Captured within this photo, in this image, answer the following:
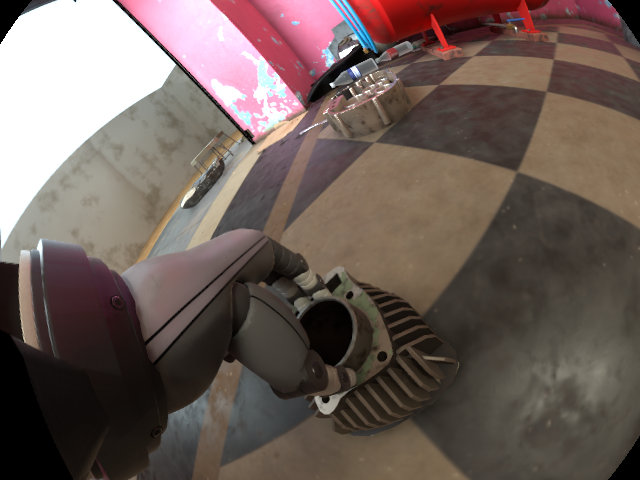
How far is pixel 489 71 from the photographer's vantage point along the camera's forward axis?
39.8 cm

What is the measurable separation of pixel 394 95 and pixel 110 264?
367.1cm

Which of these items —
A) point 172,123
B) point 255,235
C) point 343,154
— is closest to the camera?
point 255,235

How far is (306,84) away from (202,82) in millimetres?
675

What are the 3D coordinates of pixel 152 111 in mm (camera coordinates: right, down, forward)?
(-3225, -2474, 3007)

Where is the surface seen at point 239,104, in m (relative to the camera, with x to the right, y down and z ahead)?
(-0.490, -0.824, 1.145)

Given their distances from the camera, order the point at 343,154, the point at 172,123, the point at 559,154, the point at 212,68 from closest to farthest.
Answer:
the point at 559,154
the point at 343,154
the point at 212,68
the point at 172,123

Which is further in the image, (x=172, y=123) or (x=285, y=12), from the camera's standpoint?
(x=172, y=123)

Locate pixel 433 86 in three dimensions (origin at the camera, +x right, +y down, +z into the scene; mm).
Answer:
(341, -461, 509)

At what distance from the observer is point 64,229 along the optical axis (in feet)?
5.365

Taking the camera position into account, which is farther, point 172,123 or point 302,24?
point 172,123

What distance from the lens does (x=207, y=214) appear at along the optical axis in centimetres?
99.3

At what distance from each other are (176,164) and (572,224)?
15.171ft

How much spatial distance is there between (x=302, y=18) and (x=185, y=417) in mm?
2001

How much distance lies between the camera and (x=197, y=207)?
129.4 cm

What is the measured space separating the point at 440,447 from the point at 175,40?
1795 millimetres

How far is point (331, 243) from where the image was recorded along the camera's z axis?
1.194ft

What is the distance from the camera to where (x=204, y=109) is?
11.923ft

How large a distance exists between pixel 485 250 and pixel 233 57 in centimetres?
139.8

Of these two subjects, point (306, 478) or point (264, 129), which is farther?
point (264, 129)

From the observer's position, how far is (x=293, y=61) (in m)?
1.185

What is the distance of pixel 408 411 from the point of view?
13.9cm

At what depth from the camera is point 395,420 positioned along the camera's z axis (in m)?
0.134
